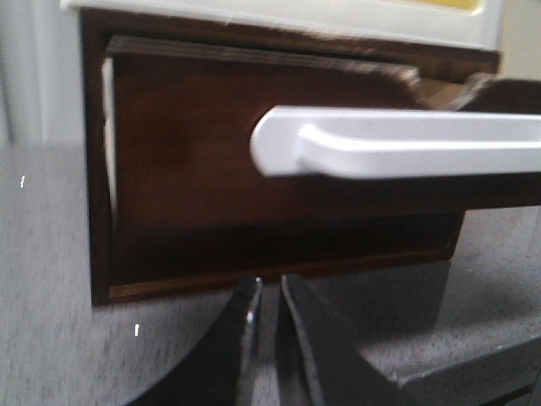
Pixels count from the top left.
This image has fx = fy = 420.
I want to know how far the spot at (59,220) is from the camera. Around 44.6 cm.
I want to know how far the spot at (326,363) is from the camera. Around 7.3 cm.
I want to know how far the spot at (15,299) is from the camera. Around 31.1 cm.
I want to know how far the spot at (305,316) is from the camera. Around 8.8 cm.
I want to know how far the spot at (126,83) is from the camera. Around 15.0 cm.
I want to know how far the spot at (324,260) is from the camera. Around 36.3 cm.
